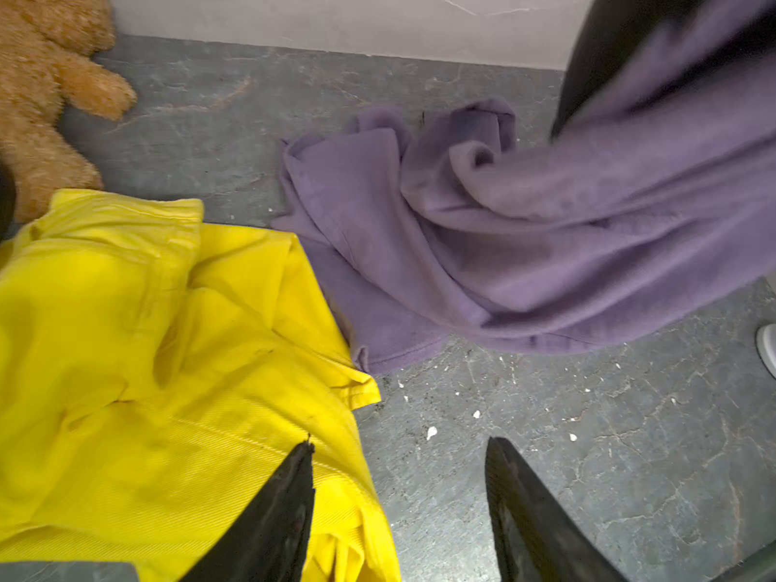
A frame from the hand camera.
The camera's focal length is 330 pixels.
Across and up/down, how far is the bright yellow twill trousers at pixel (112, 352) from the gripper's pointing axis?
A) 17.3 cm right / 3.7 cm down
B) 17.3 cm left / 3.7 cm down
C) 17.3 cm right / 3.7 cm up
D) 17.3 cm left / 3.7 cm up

B

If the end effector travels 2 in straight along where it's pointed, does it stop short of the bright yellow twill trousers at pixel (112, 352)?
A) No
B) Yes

B

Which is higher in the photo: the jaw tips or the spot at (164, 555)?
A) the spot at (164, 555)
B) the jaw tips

B

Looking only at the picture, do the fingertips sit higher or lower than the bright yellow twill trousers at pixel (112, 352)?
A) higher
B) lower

B

